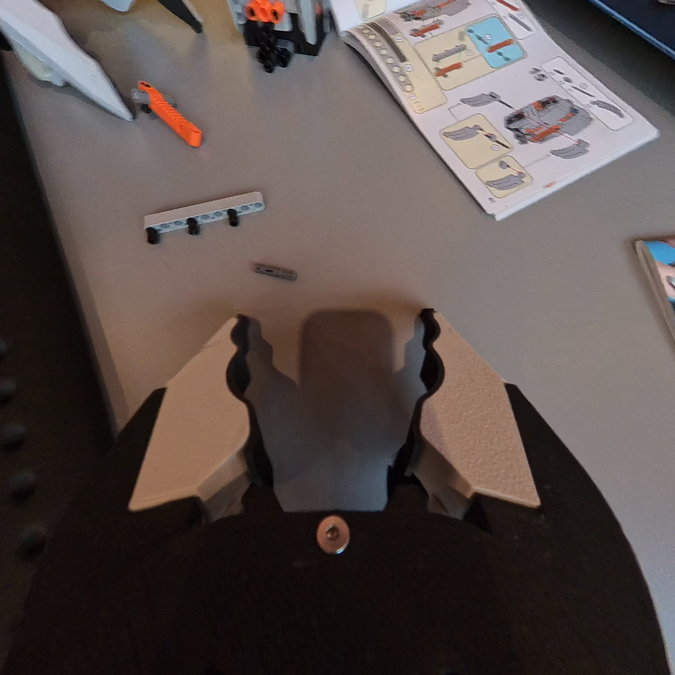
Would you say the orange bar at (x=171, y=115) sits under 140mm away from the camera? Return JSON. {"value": false}
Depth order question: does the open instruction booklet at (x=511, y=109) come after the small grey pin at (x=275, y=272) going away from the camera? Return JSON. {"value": true}
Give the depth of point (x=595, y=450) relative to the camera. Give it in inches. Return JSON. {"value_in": 5.1}
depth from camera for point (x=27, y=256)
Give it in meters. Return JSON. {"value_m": 0.151}
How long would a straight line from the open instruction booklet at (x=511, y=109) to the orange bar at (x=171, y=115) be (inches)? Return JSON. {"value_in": 8.7}
